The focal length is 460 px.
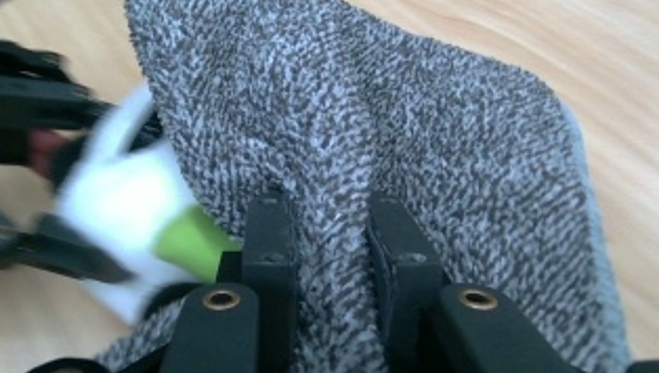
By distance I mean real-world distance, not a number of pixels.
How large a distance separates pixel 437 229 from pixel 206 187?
0.183 ft

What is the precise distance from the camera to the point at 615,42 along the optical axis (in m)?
0.278

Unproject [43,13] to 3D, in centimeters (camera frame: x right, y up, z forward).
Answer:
(-21.4, 13.0, 32.4)

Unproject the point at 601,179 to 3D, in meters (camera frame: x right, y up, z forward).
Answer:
(0.133, 0.003, 0.237)

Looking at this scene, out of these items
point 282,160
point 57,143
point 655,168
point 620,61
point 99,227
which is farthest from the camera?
point 620,61

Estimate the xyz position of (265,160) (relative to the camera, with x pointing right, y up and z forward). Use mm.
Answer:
(-14, 6, 99)

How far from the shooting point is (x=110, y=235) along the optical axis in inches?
5.61

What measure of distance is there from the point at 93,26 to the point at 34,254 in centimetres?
23.3

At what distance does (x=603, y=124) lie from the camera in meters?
0.253

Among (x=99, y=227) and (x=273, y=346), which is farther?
(x=99, y=227)

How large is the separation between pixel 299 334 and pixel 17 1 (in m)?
0.386

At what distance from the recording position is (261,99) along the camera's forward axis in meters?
0.110

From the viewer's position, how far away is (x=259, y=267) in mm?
73

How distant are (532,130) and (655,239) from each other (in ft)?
0.408

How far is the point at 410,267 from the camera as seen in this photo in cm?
7.5

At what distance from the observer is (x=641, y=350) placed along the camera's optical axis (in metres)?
0.200

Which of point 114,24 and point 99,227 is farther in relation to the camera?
point 114,24

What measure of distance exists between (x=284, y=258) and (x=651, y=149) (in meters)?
0.241

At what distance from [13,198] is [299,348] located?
0.826 feet

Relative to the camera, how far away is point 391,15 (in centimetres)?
30.0

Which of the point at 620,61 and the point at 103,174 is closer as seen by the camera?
the point at 103,174

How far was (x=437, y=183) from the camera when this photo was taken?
12.5 cm

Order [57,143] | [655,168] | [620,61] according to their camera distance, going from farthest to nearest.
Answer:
[620,61] > [655,168] > [57,143]
